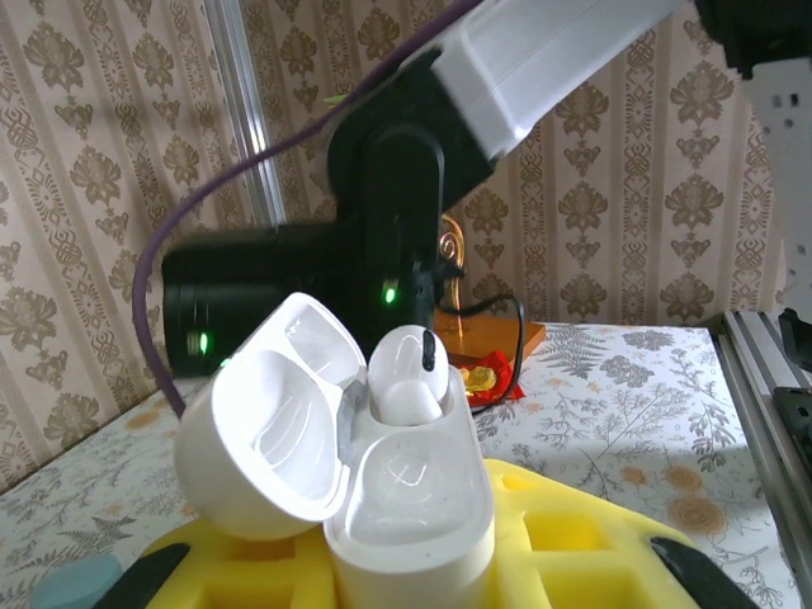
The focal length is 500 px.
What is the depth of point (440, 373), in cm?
8.5
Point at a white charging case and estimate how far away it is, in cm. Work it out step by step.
Position in the image: (406, 501)
Edge pixels: (219, 374), (493, 546)
Span in the image = √((493 − 219)² + (546 − 374)²) = 324 px
Actual span ≈ 3.8 cm
Depth = focal length × actual span / span in the image = 500 × 3.8 / 324 = 5.9 cm
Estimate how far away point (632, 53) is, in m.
0.61
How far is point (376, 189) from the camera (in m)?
0.19
